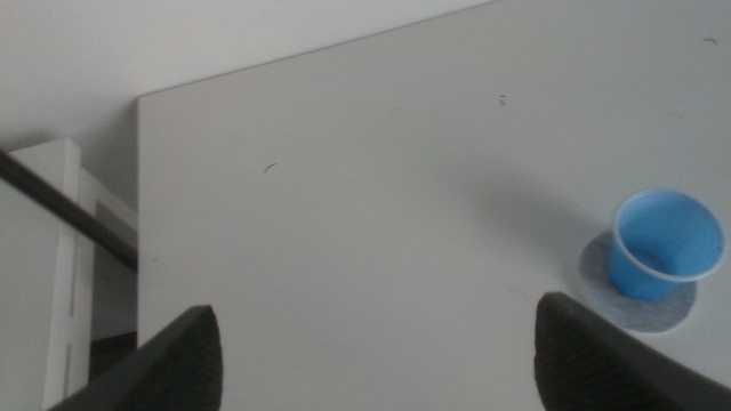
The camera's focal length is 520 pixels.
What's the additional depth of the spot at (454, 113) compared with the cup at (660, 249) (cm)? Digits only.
13.8
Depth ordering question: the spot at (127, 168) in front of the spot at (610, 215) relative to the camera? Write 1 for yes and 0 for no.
0
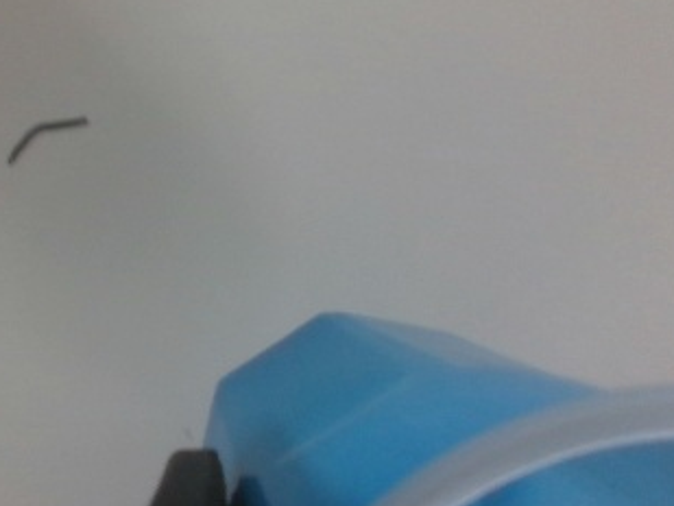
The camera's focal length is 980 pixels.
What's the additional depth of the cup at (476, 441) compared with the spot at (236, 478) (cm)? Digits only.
5.1
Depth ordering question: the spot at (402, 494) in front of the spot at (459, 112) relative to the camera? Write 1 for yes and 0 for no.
1
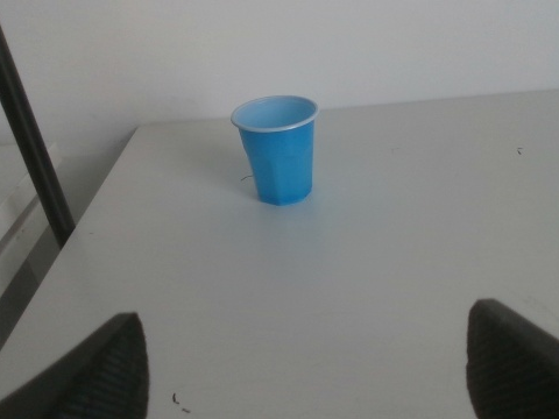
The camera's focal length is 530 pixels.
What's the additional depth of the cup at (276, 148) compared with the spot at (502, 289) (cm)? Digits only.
8.4
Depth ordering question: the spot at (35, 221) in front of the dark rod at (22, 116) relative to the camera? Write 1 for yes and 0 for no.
0
